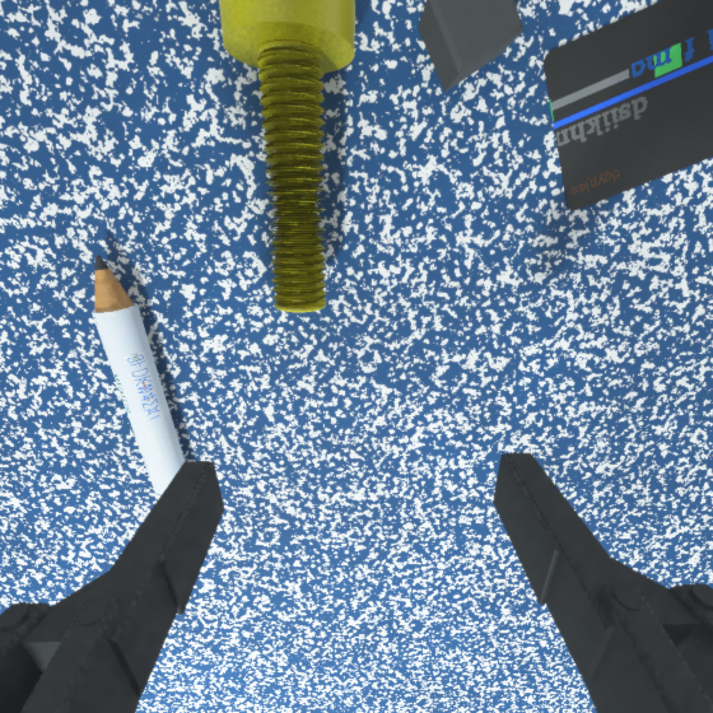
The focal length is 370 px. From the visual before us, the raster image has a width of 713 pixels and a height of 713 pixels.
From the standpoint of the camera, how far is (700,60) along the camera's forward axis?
12.5 centimetres

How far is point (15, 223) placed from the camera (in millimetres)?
143

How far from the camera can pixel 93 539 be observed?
203 millimetres

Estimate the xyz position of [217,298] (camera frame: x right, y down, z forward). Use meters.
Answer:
(-0.059, -0.024, 0.155)

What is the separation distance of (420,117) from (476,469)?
0.159 m

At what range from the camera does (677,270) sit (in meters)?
0.152

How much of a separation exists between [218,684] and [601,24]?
0.403m

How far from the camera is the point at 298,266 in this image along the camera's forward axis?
0.125 meters

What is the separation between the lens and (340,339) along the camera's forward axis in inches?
6.37

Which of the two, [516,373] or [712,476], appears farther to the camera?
[712,476]

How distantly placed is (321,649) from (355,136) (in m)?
0.294

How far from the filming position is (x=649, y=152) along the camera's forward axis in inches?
5.33

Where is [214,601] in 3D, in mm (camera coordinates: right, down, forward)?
(-86, 149, 223)

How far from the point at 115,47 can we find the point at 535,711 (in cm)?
44.6

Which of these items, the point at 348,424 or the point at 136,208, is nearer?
the point at 136,208

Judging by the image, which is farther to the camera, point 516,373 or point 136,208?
point 516,373

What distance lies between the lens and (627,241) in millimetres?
148
